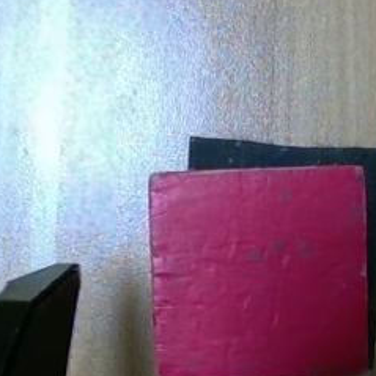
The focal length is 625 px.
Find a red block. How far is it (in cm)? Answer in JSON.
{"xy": [260, 277], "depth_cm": 11.9}
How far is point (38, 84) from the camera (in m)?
0.15
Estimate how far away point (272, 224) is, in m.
0.12
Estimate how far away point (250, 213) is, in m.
0.12
